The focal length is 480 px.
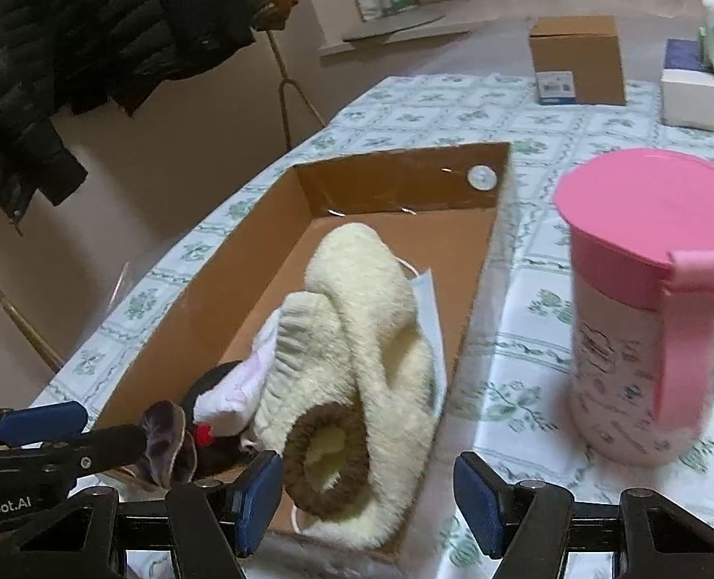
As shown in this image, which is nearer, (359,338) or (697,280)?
(697,280)

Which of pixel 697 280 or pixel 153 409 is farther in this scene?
pixel 153 409

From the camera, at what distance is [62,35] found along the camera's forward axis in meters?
0.921

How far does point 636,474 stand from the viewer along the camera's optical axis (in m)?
0.212

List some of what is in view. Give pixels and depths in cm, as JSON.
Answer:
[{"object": "purple scrunchie", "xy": [166, 436], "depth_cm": 27.0}, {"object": "pink-lidded bottle", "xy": [656, 298], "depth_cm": 15.3}, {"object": "brown scrunchie", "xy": [324, 462], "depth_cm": 22.2}, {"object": "cream fleece garment", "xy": [363, 298], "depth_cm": 23.5}, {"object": "long cardboard box", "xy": [231, 258], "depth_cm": 40.1}]

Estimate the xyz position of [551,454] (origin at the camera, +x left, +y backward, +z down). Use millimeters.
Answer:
(-104, -239, 87)

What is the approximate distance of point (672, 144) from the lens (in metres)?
0.452

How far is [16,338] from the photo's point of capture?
3.835 ft

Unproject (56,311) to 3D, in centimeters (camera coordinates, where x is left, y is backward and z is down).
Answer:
(89.1, -126.7, 4.2)

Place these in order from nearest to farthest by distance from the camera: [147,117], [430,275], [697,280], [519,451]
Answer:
[697,280] → [519,451] → [430,275] → [147,117]

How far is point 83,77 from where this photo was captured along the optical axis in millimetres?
1023

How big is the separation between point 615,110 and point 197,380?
1.927 ft

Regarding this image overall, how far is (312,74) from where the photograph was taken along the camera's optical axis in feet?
5.873

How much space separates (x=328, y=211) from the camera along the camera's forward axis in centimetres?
49.9

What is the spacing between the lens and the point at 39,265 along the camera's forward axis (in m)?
1.207

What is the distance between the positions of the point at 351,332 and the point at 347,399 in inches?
1.53

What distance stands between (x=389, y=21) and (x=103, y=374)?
1.733 m

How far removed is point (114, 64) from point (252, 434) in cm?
99.8
